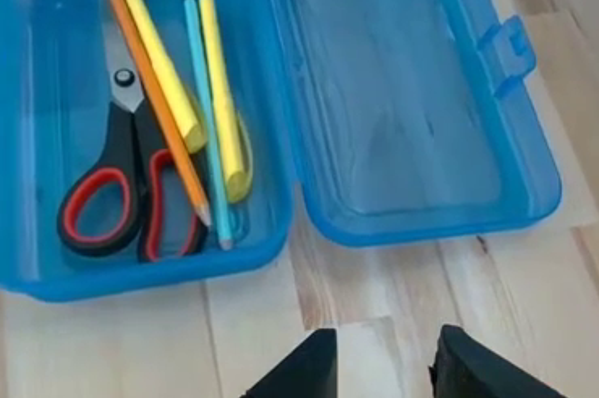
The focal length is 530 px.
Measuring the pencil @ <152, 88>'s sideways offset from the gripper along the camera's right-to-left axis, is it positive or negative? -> positive
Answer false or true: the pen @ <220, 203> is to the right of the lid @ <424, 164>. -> false
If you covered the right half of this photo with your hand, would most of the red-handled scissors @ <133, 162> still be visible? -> yes
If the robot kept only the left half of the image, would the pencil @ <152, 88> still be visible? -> yes
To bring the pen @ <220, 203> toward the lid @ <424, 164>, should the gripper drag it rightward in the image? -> yes
